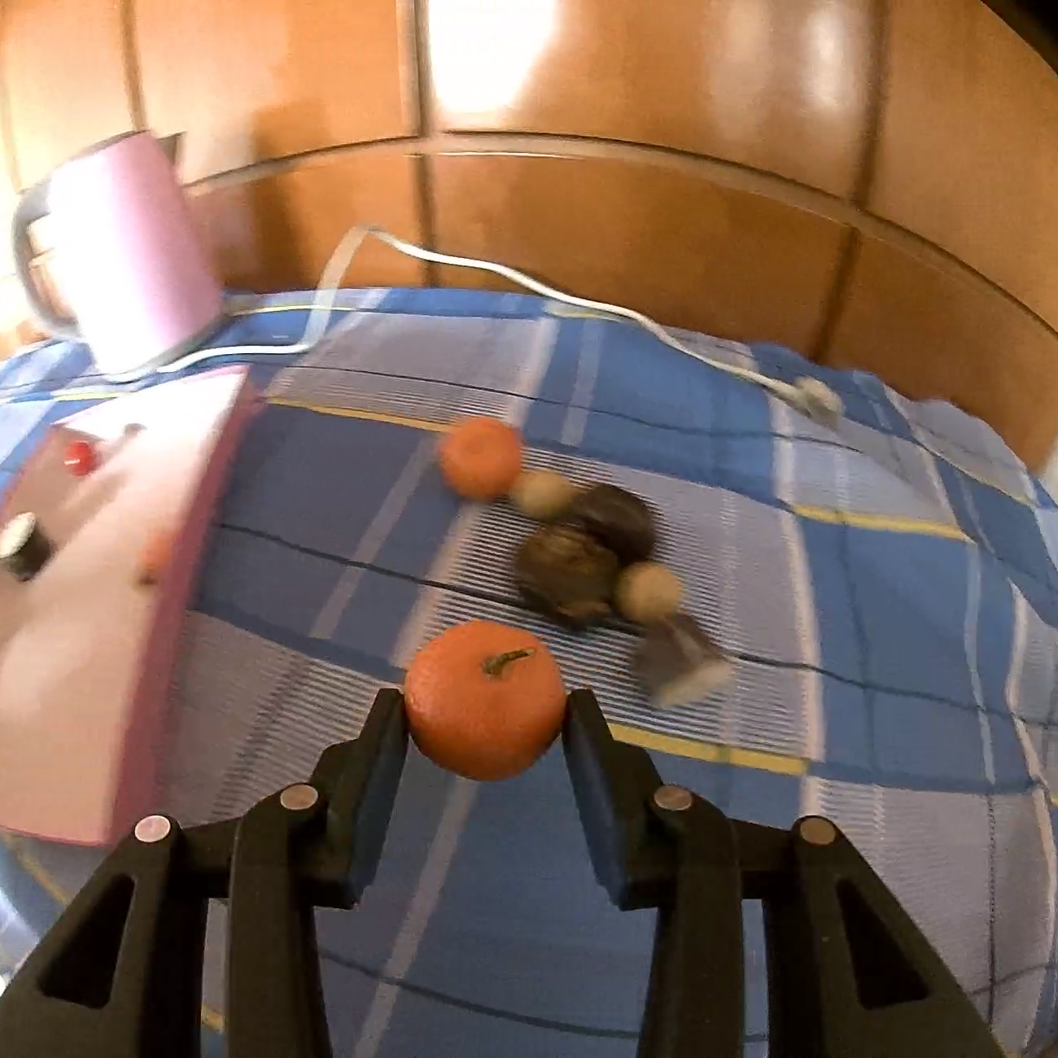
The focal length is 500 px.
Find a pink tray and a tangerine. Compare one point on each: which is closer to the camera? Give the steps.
Pink tray: at (103, 637), depth ≈ 19.1 cm
Tangerine: at (483, 688), depth ≈ 10.3 cm
Depths: 10.3 < 19.1
Answer: tangerine
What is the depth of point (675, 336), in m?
0.379
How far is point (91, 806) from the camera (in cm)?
14.0
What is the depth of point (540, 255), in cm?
39.6
